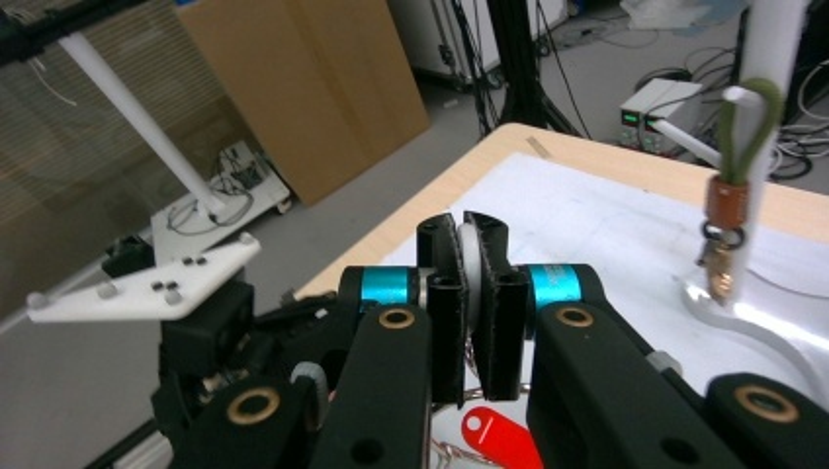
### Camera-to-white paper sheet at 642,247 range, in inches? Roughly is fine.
16in

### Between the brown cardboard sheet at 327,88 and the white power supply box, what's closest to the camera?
the white power supply box

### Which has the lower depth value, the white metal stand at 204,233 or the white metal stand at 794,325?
the white metal stand at 794,325

